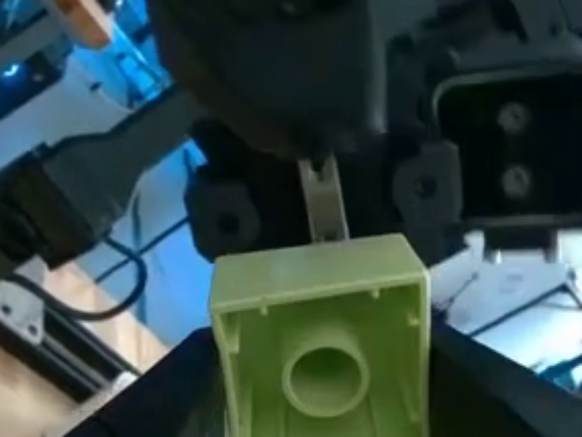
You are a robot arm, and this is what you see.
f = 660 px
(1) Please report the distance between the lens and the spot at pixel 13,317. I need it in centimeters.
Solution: around 53.9 centimeters
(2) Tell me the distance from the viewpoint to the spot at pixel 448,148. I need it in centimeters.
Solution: around 17.9 centimeters
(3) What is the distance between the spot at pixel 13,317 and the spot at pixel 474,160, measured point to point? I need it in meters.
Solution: around 0.459 meters
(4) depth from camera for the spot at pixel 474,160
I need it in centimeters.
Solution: around 19.1 centimeters
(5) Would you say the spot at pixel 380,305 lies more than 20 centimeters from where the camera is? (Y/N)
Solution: N
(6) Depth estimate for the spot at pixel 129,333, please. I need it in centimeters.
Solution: around 76.2 centimeters
